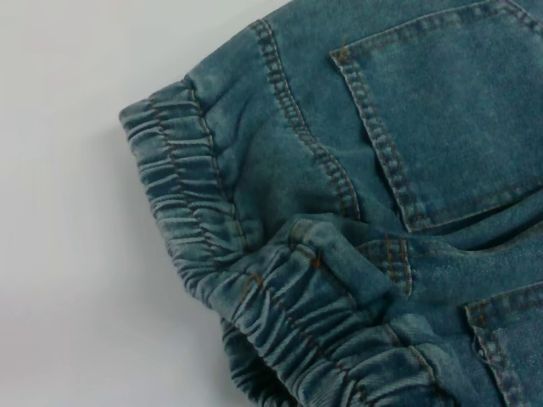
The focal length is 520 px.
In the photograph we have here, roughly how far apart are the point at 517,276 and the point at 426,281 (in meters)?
0.046

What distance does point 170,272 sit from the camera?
279 millimetres

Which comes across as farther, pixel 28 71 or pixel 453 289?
pixel 28 71

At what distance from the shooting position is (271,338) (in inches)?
9.65

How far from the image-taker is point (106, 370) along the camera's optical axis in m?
0.264

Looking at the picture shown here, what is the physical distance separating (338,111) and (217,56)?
0.252 feet

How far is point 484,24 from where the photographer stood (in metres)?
0.309

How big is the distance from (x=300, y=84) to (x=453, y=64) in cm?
9.0

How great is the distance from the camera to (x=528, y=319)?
26.0 centimetres

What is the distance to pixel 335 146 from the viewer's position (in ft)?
0.958

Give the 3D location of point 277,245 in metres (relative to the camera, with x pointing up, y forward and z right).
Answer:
(-0.020, 0.263, 0.006)

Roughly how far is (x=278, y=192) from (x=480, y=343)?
127 mm

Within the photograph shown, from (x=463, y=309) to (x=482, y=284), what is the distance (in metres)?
0.016

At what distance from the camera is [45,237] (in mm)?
288

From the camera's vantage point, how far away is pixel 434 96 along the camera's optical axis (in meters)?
0.298

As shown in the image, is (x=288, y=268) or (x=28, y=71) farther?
(x=28, y=71)

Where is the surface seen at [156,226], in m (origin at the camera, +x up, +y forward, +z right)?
(-0.011, 0.288, -0.061)

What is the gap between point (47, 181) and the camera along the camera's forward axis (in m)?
0.299

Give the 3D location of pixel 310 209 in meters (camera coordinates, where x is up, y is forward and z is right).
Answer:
(-0.002, 0.273, 0.023)

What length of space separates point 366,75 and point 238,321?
6.30 inches
